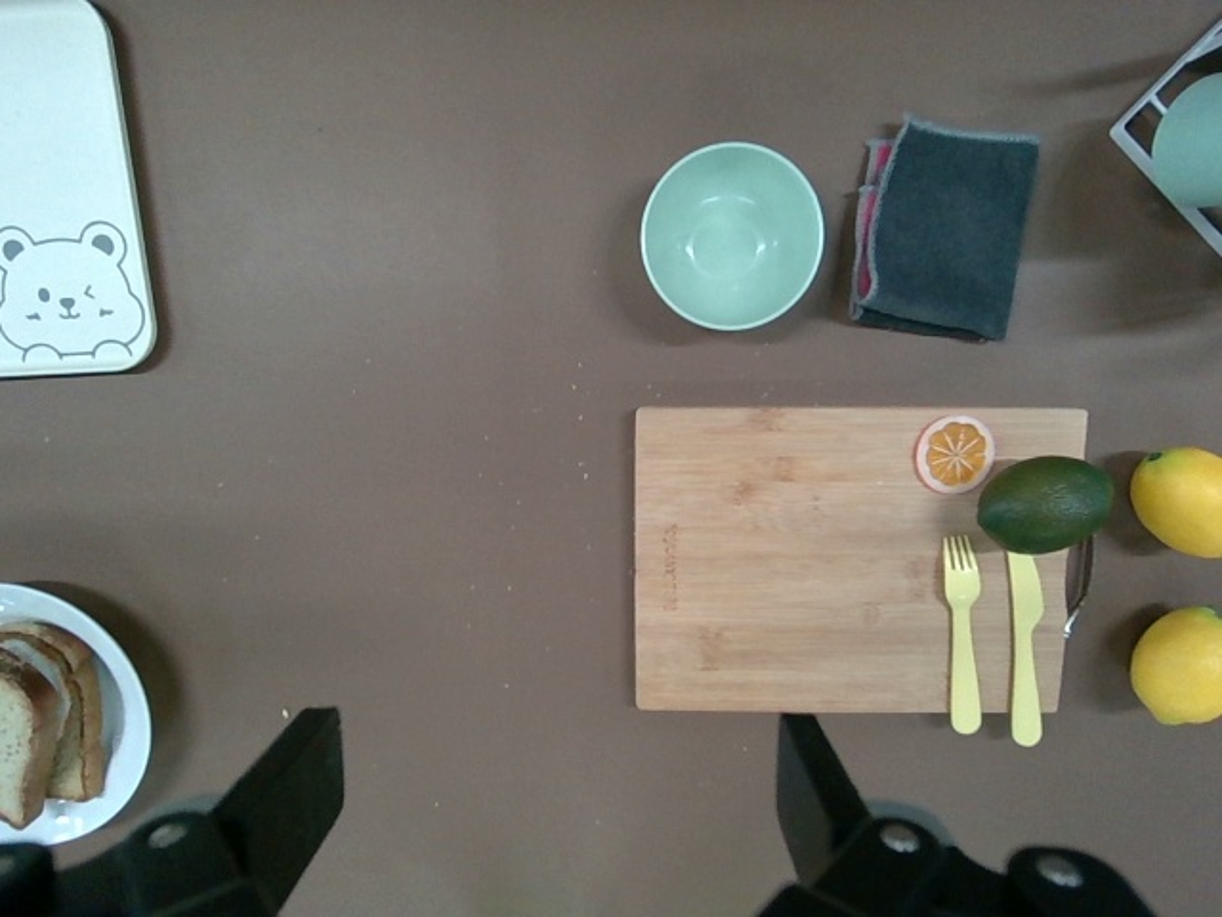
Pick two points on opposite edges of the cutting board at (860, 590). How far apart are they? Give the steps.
True size ~ 23.6 cm
Edges: (860, 409), (860, 711)
Size in pixels = 711 - 409 = 302 px
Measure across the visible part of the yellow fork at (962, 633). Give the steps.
True size ~ 15.4 cm
Edges: (962, 537), (962, 732)
Size in pixels = 732 - 537 = 195 px
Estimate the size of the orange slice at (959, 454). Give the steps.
True size ~ 5.6 cm
Edges: (915, 454), (993, 454)
Size in pixels = 993 - 915 = 78 px
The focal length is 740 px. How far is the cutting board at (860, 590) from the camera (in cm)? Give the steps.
Distance = focal length * true size / size in pixels = 740 * 23.6 / 302 = 57.8 cm
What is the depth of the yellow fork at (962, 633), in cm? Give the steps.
Distance = focal length * true size / size in pixels = 740 * 15.4 / 195 = 58.4 cm
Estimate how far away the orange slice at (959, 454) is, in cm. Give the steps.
Distance = focal length * true size / size in pixels = 740 * 5.6 / 78 = 53.1 cm
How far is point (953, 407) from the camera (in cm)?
54.3
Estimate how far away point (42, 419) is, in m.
0.580
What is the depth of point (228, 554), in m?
0.591
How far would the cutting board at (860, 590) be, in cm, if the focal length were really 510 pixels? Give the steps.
Distance = focal length * true size / size in pixels = 510 * 23.6 / 302 = 39.9 cm
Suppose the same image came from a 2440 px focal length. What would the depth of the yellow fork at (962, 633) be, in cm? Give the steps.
Distance = focal length * true size / size in pixels = 2440 * 15.4 / 195 = 192.7 cm
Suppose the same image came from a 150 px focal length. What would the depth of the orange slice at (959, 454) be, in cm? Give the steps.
Distance = focal length * true size / size in pixels = 150 * 5.6 / 78 = 10.8 cm
